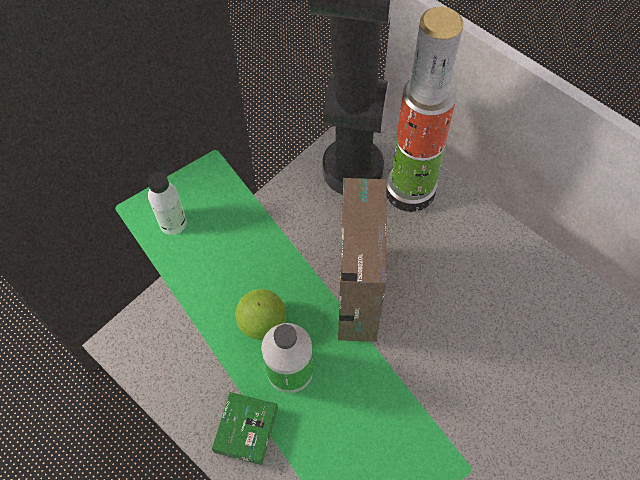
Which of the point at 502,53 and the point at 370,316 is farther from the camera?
the point at 502,53

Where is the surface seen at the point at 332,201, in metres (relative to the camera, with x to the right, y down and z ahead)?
(0.021, -0.064, 1.221)

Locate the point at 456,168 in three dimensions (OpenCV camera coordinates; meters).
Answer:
(0.262, -0.137, 1.398)

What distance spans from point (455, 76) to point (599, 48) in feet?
4.986

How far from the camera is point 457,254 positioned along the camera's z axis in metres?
1.172

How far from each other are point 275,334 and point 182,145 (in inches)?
30.87

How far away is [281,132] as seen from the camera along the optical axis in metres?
2.336

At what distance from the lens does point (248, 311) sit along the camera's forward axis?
1.056 metres

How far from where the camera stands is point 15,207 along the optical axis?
4.375 ft

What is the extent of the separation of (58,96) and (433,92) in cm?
66.0

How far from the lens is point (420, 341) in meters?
1.102

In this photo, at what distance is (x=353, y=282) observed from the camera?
920 mm

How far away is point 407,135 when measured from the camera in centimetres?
105.0

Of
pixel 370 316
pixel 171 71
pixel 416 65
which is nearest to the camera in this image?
pixel 416 65

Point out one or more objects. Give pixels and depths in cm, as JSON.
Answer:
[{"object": "box", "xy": [245, 428], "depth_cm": 101.5}, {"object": "can", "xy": [424, 124], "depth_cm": 101.1}]

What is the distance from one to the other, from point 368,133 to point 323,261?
0.706 ft

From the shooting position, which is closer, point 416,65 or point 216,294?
point 416,65

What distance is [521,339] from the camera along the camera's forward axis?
1102 mm
